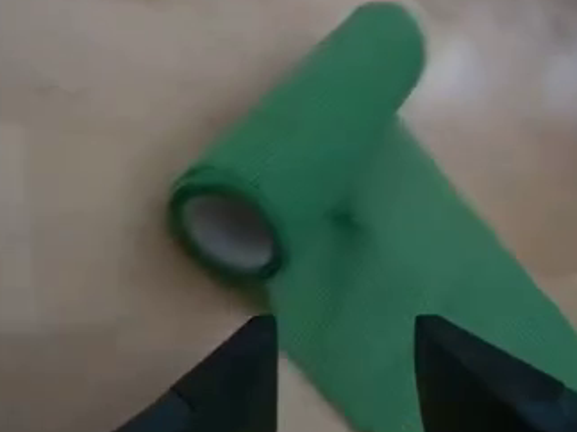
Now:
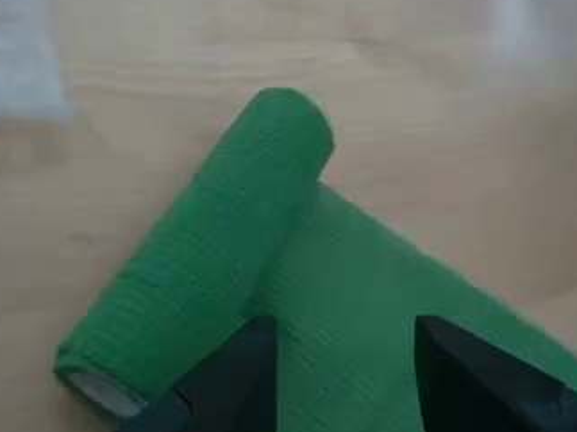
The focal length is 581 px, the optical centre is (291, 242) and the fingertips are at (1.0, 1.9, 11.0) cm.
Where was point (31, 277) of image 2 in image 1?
[132, 104]
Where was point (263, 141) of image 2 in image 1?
[368, 51]
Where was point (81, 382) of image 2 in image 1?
[194, 216]
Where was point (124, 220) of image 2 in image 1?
[222, 81]
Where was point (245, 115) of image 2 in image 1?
[353, 20]
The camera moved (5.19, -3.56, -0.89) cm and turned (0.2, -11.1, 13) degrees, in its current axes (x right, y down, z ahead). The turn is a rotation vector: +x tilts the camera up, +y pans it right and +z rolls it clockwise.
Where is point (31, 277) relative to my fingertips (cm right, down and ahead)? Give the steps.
Same point in image 1: (132, 104)
Lens distortion: small
Corrected for the turn = (132, 104) rotated by (-0.2, 11.1, -13) degrees = (222, 137)
Disparity in x = 222 - 31 = 191 px
Pixels from centre = 222 - 291 = -69 px
Depth = (focal length * move right - pixels from centre * move ahead) / disparity = (581 * 5.19 - (-69) * (-0.89)) / 191 = (3015.39 - 61.41) / 191 = 2953.98 / 191 = 15.5 cm
Right of the camera = (x - centre x) * depth / focal length = (31 - 291) * 15.5 / 581 = -6.9 cm
Down from the camera = (y - centre y) * depth / focal length = (277 - 242) * 15.5 / 581 = 0.9 cm
Offset = (right, down, depth) - fingertips = (-6.9, 0.9, 15.5) - (1.0, 1.9, 11.0) = (-7.9, -1.0, 4.5) cm
Would the fingertips close on that exact spot? no
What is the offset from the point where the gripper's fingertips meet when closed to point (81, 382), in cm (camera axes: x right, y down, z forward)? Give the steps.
Same point in image 1: (194, 216)
Lens distortion: small
Corrected for the turn = (194, 216) rotated by (-0.2, 11.1, -13) degrees = (303, 228)
Disparity in x = 303 - 81 = 222 px
Pixels from centre = 303 - 291 = 12 px
Depth = (focal length * move right - pixels from centre * move ahead) / disparity = (581 * 5.19 - 12 * (-0.89)) / 222 = (3015.39 - (-10.68)) / 222 = 3026.07 / 222 = 13.6 cm
Right of the camera = (x - centre x) * depth / focal length = (81 - 291) * 13.6 / 581 = -4.9 cm
Down from the camera = (y - centre y) * depth / focal length = (382 - 242) * 13.6 / 581 = 3.3 cm
Offset = (right, down, depth) - fingertips = (-4.9, 3.3, 13.6) - (1.0, 1.9, 11.0) = (-5.9, 1.4, 2.6) cm
Would the fingertips close on that exact spot? no
